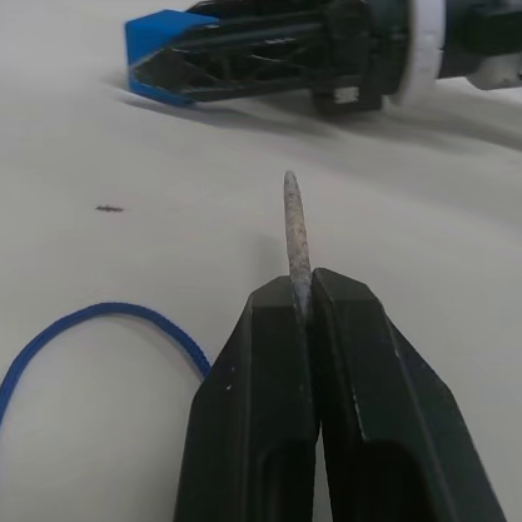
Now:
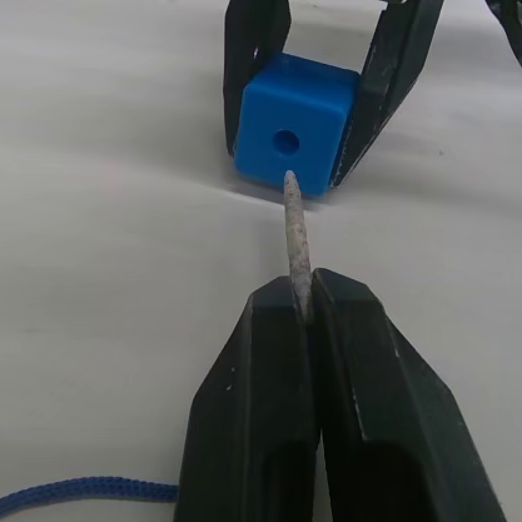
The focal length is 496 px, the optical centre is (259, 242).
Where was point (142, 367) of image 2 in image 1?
[251, 249]
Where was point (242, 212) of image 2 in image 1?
[341, 170]
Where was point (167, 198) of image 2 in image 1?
[282, 150]
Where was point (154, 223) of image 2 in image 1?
[271, 165]
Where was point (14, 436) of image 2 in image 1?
[158, 270]
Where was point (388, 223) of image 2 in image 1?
[461, 201]
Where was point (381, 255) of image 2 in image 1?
[450, 221]
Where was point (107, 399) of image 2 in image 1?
[224, 263]
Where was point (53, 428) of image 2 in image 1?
[184, 271]
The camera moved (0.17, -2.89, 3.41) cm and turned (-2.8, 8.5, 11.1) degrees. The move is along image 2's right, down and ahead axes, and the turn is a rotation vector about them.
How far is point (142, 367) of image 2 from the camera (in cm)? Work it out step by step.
In image 1: (251, 249)
Lens distortion: small
Without the rotation = (251, 249) rotated by (2.8, -8.5, -11.1) degrees = (176, 233)
Parallax in y = 233 - 367 = -134 px
Pixels from centre = 233 - 242 = -9 px
Depth = (focal length × move down - pixels from centre × move ahead) / parallax = (496 × (-2.89) - (-9) × 3.41) / (-134) = (-1433.44 - (-30.69)) / (-134) = -1402.75 / (-134) = 10.5 cm
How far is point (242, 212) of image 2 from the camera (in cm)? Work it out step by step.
In image 1: (341, 170)
Lens distortion: small
Without the rotation = (341, 170) rotated by (2.8, -8.5, -11.1) degrees = (250, 139)
Parallax in y = 139 - 212 = -73 px
Pixels from centre = 139 - 242 = -103 px
Depth = (focal length × move down - pixels from centre × move ahead) / parallax = (496 × (-2.89) - (-103) × 3.41) / (-73) = (-1433.44 - (-351.23)) / (-73) = -1082.21 / (-73) = 14.8 cm
